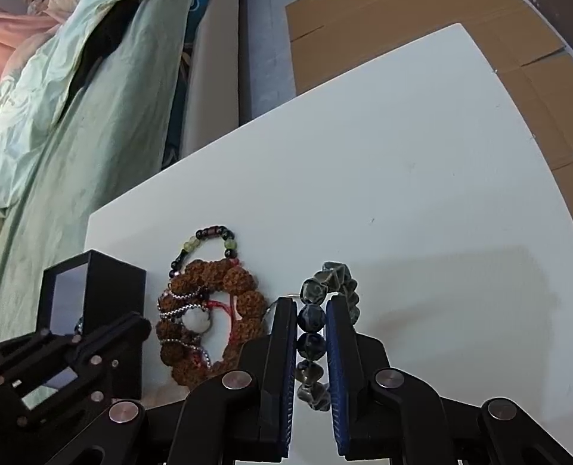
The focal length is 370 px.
Q1. Tell me which of the surface at (448, 203) and the surface at (296, 140) sits nearer to the lens.
A1. The surface at (448, 203)

Q2. From the camera's point of view, is the surface at (241, 253) more than 16in away? Write 1 for yes and 0 for no.
A2. 0

Q3. Next: the surface at (290, 167) or the surface at (340, 205), which is closer to the camera?
A3. The surface at (340, 205)

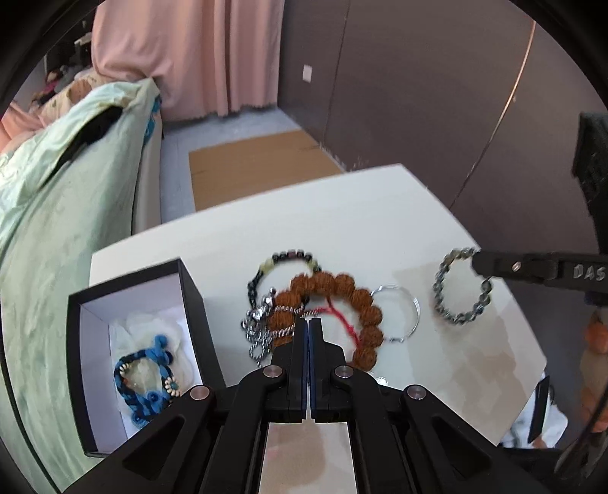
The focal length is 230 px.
Q4. Tell me which of the surface at (130, 306) and the surface at (191, 163) sits nearer to the lens.
A4. The surface at (130, 306)

Q5. From the camera's point of view, is the surface at (155, 340) more than 3in away? Write 1 for yes and 0 for no.
A5. 1

Q6. Next: the surface at (403, 239) or the surface at (140, 325), which is closer to the camera?
A6. The surface at (140, 325)

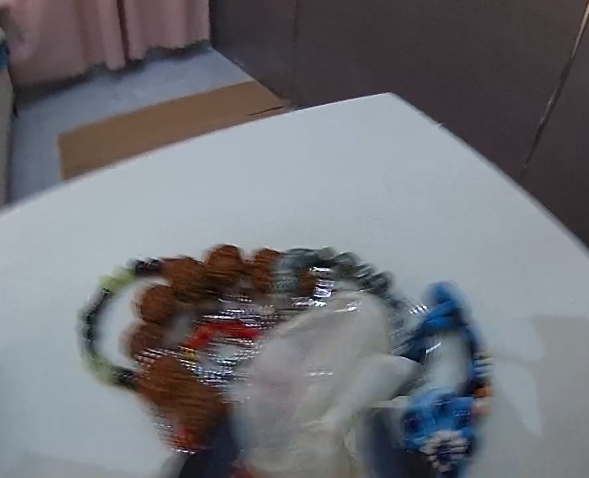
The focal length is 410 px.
Q7. Tell me which of the surface at (13, 306) and the surface at (81, 436) sits nearer to the lens.
A7. The surface at (81, 436)

Q8. From the camera's point of view, is the surface at (496, 7) more than 10in away? Write 1 for yes and 0 for no.
A8. 1

Q9. Next: the surface at (328, 127) or the surface at (203, 265), which is closer to the camera?
A9. The surface at (203, 265)

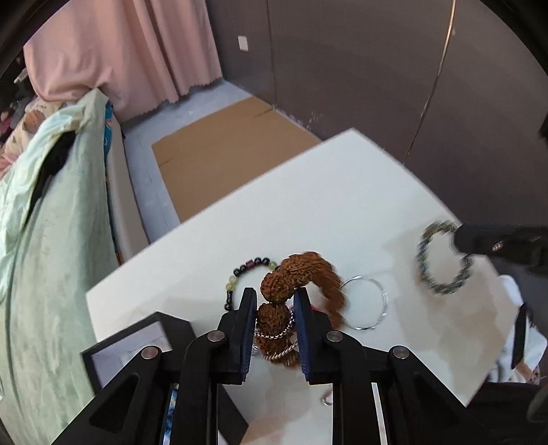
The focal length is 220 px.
Q10. Tell me which of the surface at (395, 350) and the surface at (184, 275) sits nearer to the lens.
A10. The surface at (395, 350)

Q11. From the camera's point of view, is the surface at (356, 203) more than 5in away? Write 1 for yes and 0 for no.
A11. 1

Q12. Next: the surface at (202, 117) or the surface at (426, 156), which is closer to the camera?
A12. The surface at (426, 156)

